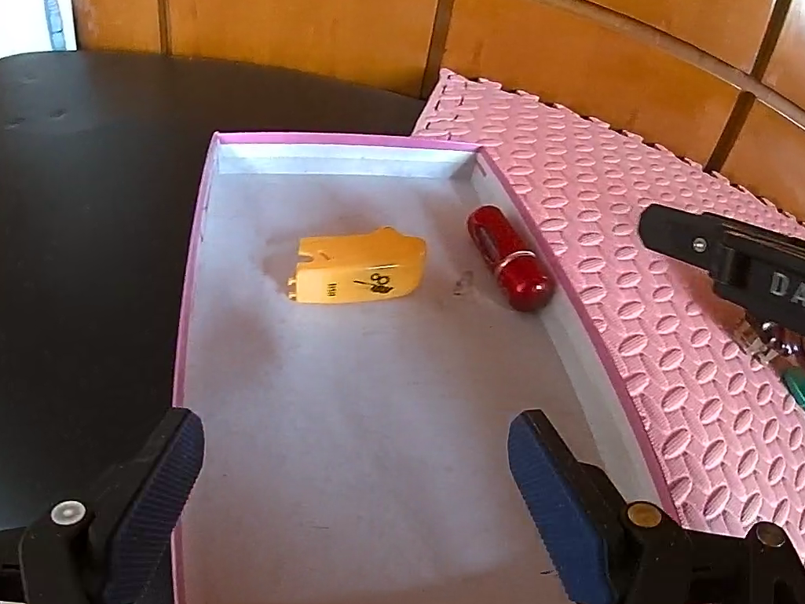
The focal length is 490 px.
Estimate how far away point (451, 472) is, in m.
0.188
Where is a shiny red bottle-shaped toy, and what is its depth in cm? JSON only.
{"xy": [525, 282], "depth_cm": 24.6}
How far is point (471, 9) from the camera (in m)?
0.468
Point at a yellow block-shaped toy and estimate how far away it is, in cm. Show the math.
Location: (382, 264)
Opposite edges: (296, 271), (424, 259)
Size in pixels = √((424 − 296)² + (271 − 259)²) = 129 px
Physical size ≈ 6.5 cm
Distance from the camera = focal length × physical size / size in pixels = 490 × 6.5 / 129 = 24.7 cm
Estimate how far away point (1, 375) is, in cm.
22.3
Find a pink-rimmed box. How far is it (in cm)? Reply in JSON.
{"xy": [356, 537], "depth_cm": 16.5}
